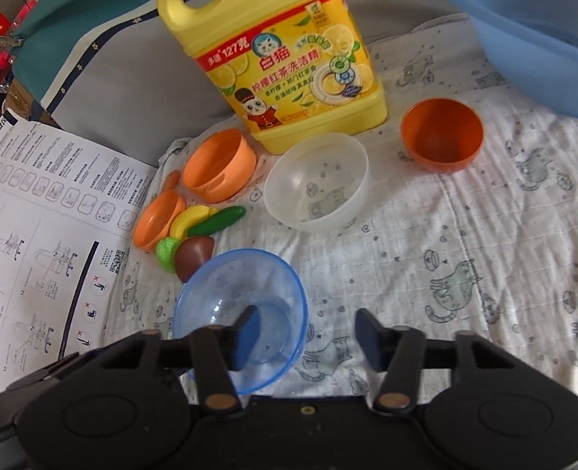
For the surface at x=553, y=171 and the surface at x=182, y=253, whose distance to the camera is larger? The surface at x=182, y=253 is the farther one.
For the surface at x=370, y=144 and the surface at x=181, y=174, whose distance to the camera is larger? The surface at x=181, y=174 is the farther one.
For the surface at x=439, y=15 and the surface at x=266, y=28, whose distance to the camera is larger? The surface at x=439, y=15 is the farther one.
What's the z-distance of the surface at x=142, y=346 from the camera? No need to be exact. That's 8 cm.
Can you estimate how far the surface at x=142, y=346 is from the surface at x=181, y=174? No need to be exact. It comes to 39 cm.
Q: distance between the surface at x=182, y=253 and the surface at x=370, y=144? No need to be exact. ~22 cm
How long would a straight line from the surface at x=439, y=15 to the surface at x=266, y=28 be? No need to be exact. Estimated: 25 cm.
